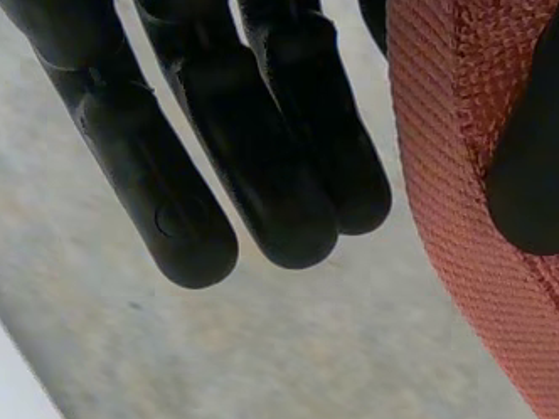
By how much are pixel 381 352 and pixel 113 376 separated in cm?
27.7

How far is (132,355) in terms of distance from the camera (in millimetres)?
697

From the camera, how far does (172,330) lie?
694 millimetres

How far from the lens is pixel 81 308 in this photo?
71.3cm

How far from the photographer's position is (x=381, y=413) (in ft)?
2.120

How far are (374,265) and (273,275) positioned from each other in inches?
4.11

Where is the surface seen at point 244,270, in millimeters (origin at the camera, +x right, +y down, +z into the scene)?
(-34, 63, 693)

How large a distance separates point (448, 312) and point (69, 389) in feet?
1.306

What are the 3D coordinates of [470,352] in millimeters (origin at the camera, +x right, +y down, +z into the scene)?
(193, 145, 642)

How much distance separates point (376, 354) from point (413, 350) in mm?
38

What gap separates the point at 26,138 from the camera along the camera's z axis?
2.477ft

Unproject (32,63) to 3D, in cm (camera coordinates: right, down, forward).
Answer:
(-26.1, -15.5, 76.8)

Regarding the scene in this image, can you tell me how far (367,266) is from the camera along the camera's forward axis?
0.674 meters

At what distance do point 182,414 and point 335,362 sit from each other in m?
0.166

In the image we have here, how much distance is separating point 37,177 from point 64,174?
0.029 m

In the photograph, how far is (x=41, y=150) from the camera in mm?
750

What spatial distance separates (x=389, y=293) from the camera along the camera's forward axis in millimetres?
665

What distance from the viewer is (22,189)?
0.746 metres
